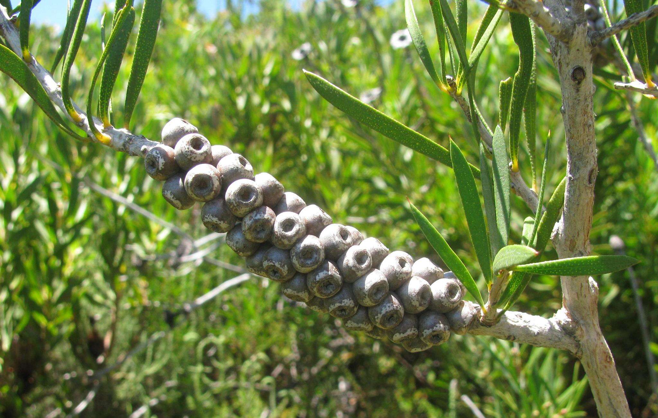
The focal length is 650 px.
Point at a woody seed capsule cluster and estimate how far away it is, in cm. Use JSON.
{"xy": [308, 245], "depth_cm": 11.5}
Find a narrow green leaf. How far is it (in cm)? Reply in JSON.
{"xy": [380, 121], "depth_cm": 12.2}
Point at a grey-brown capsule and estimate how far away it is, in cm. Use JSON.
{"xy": [288, 230], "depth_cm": 11.6}
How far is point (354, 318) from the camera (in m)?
0.12
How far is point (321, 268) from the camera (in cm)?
11.7
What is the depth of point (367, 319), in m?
0.12
